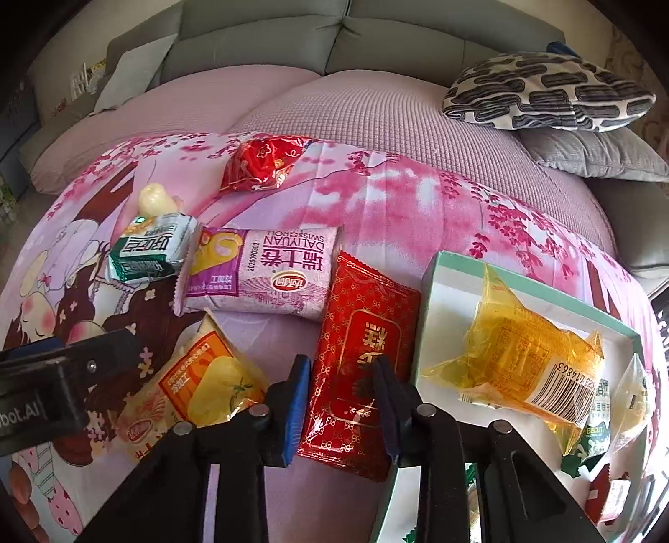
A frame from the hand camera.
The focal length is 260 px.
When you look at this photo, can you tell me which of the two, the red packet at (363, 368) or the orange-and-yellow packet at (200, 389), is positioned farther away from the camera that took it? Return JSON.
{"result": "red packet"}
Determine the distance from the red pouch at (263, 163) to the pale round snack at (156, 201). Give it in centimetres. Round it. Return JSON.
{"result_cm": 10}
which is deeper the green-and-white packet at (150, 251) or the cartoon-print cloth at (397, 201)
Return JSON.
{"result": "cartoon-print cloth"}
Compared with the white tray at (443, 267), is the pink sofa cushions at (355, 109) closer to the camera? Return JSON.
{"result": false}
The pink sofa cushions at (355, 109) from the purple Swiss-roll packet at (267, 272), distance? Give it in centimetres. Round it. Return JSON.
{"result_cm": 33}
